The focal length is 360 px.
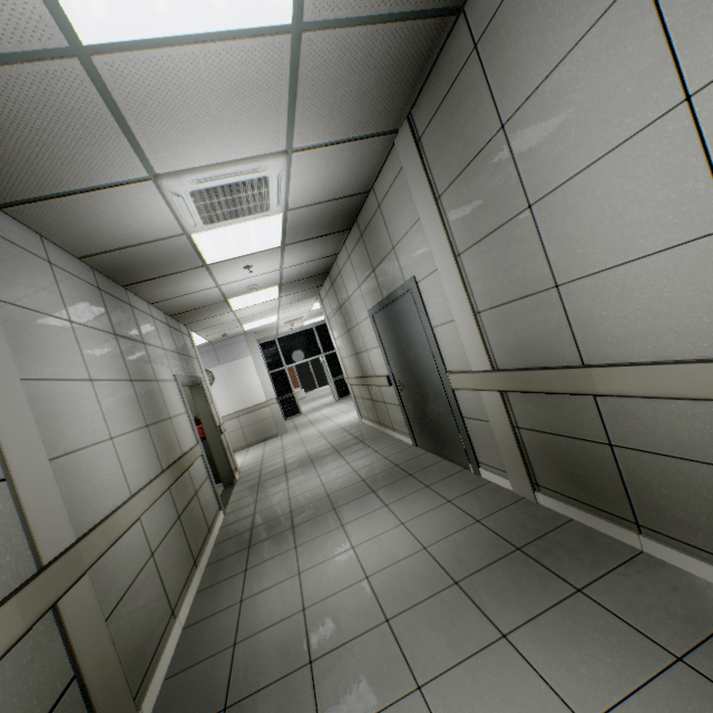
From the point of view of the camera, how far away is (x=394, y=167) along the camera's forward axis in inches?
132

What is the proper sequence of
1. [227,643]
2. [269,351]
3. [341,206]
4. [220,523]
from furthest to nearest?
[269,351]
[220,523]
[341,206]
[227,643]

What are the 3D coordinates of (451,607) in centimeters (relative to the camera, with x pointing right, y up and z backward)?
(57, -151, -214)

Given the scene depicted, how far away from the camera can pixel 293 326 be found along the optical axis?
13.1 m

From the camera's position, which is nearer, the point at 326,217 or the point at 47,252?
the point at 47,252

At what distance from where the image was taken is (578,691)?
1482 millimetres

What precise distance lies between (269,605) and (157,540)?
3.55 feet

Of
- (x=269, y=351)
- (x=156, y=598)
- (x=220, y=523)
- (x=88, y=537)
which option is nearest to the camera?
(x=88, y=537)

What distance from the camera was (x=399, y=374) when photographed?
507 cm

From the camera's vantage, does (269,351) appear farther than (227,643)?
Yes

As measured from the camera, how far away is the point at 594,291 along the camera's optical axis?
1856 millimetres

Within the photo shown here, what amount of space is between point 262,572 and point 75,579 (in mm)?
1766

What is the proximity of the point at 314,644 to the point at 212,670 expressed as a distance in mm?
713

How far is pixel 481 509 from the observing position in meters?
3.08

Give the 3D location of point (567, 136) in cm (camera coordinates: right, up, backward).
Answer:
(102, 107, -173)

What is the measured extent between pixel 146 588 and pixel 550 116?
3.87 metres

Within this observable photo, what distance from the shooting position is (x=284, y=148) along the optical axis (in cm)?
273

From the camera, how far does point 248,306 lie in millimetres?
7535

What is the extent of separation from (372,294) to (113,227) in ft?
10.1

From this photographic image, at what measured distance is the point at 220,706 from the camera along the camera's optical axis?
2.00 meters

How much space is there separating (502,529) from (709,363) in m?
1.84

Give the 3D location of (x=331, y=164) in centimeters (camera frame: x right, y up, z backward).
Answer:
(-22, 171, -317)

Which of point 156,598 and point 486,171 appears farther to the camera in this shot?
point 156,598
